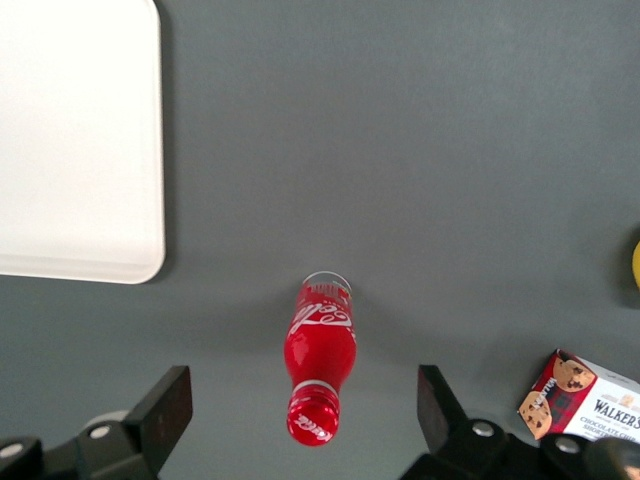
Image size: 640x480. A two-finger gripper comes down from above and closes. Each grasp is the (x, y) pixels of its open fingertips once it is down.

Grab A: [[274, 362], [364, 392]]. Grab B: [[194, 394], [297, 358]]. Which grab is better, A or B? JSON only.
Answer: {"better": "A", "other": "slips"}

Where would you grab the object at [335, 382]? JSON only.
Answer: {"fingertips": [[272, 377], [358, 380]]}

